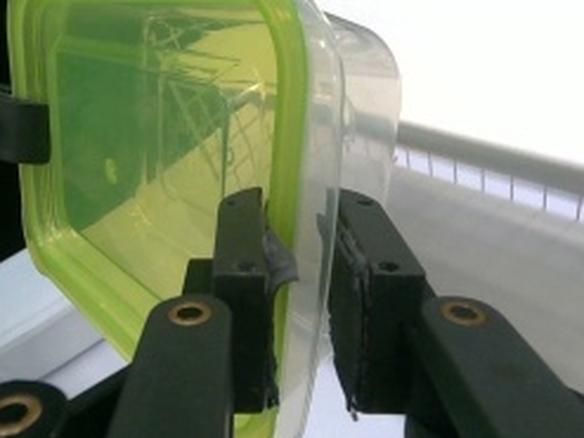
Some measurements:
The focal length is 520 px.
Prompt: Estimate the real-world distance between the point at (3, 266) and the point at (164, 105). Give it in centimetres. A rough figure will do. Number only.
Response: 39

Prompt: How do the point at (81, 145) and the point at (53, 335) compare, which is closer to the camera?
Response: point at (81, 145)

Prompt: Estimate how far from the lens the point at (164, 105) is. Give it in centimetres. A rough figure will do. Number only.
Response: 17

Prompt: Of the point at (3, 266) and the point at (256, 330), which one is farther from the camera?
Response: point at (3, 266)

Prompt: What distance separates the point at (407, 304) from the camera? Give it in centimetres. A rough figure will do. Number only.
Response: 7

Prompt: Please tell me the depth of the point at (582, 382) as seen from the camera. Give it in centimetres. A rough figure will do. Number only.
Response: 32

